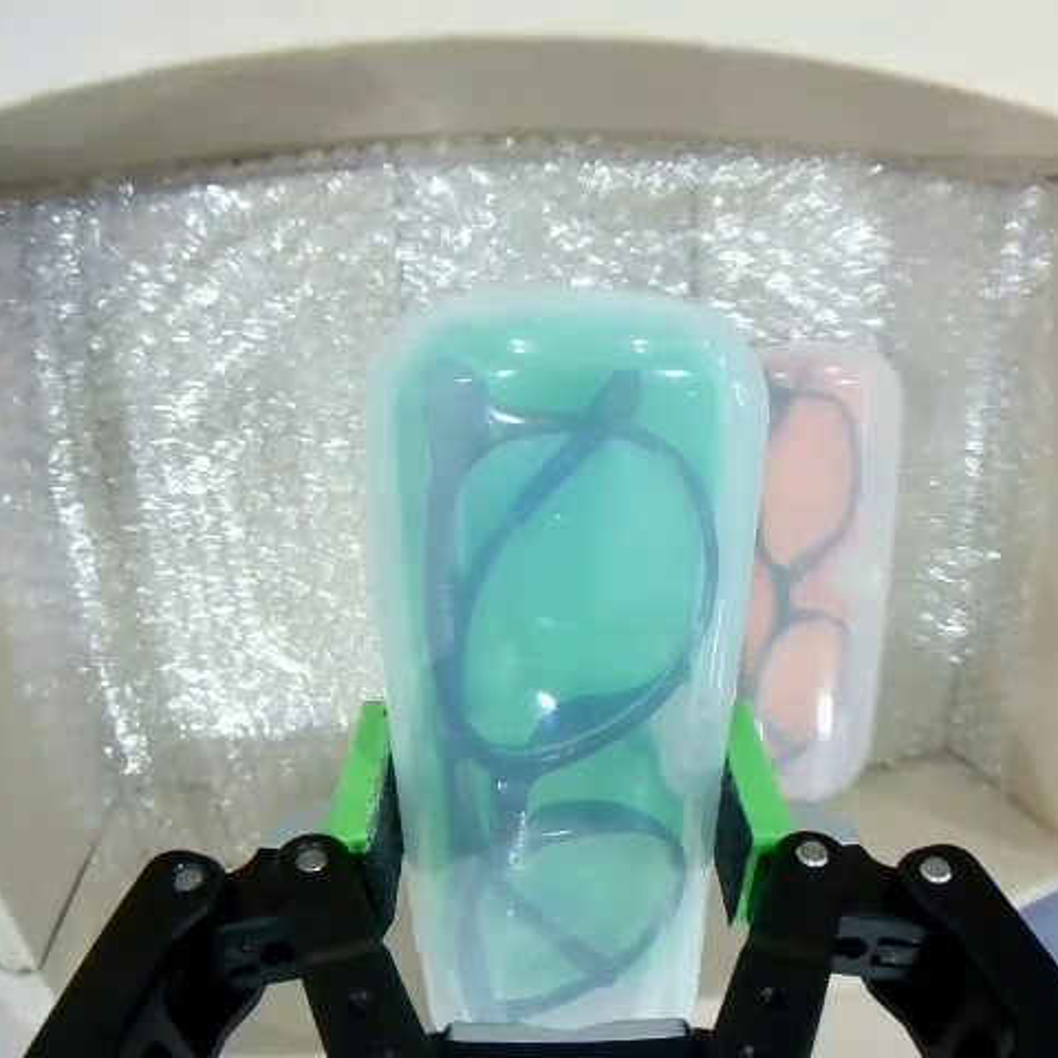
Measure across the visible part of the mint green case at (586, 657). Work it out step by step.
Actual size ≈ 5.4 cm
Edge pixels: (382, 653), (737, 660)
Size in pixels = √((737 - 382)² + (660 - 653)²) = 355 px
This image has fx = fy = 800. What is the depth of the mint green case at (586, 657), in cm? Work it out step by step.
Distance = focal length · actual size / size in pixels = 800 · 5.4 / 355 = 12.2 cm
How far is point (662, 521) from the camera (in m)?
0.112
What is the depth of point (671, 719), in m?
0.119
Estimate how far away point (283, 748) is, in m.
0.258
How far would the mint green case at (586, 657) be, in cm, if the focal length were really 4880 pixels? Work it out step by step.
Distance = focal length · actual size / size in pixels = 4880 · 5.4 / 355 = 74.2 cm
